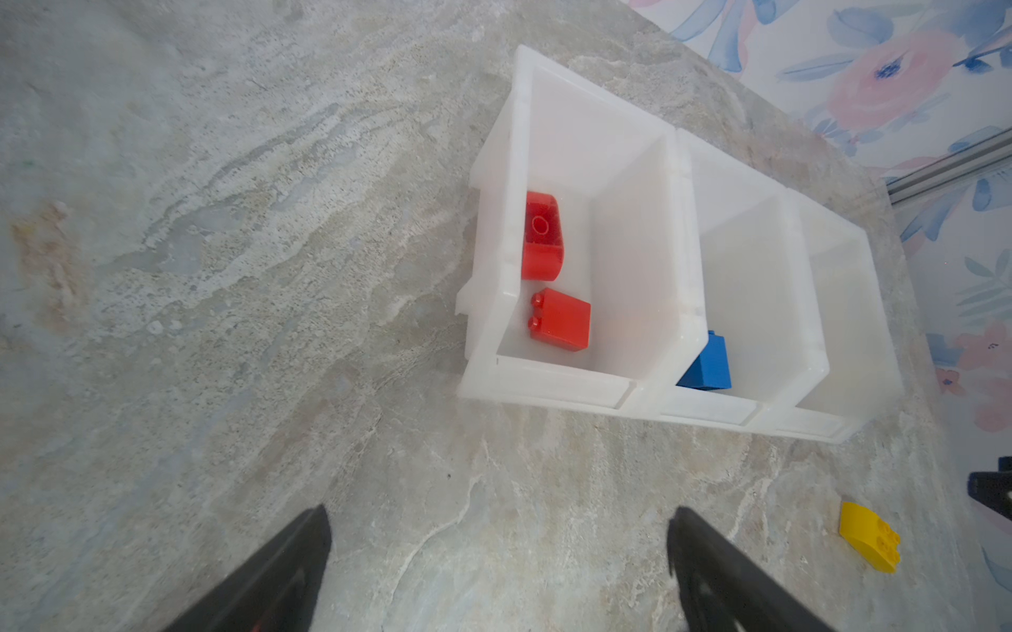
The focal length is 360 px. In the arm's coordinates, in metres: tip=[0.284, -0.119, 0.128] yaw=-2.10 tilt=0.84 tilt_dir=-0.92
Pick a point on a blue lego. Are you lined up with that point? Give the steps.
Blue lego: at (708, 376)
Spot straight below the gripper: (410, 482)
Gap right in the picture ~ 0.208 m
Gap up in the picture ~ 0.062 m
Picture right, in the arm's axes = (cos(yaw), sin(yaw)) = (cos(-2.10), sin(-2.10)) = (-0.505, -0.863)
Picture up, in the arm's axes = (-sin(yaw), cos(yaw)) = (0.863, -0.505)
Move = gap right * picture right + gap up * picture up = 0.208 * (-0.505, -0.863) + 0.062 * (0.863, -0.505) = (-0.052, -0.211) m
New position = tip + move = (0.284, -0.119) + (-0.052, -0.211) = (0.232, -0.330) m
Distance to move = sqrt((-0.052)**2 + (-0.211)**2) = 0.217 m
Lined up (within 0.02 m)? 0.217 >= 0.02, so no
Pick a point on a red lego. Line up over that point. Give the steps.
Red lego: at (560, 321)
Spot straight below the gripper: (410, 482)
Gap right in the picture ~ 0.091 m
Gap up in the picture ~ 0.092 m
Picture right, in the arm's axes = (cos(yaw), sin(yaw)) = (cos(-2.10), sin(-2.10)) = (-0.505, -0.863)
Picture up, in the arm's axes = (-sin(yaw), cos(yaw)) = (0.863, -0.505)
Move = gap right * picture right + gap up * picture up = 0.091 * (-0.505, -0.863) + 0.092 * (0.863, -0.505) = (0.033, -0.125) m
New position = tip + move = (0.284, -0.119) + (0.033, -0.125) = (0.317, -0.244) m
Distance to move = sqrt(0.033**2 + (-0.125)**2) = 0.129 m
Already lined up (within 0.02 m)? 0.129 >= 0.02, so no
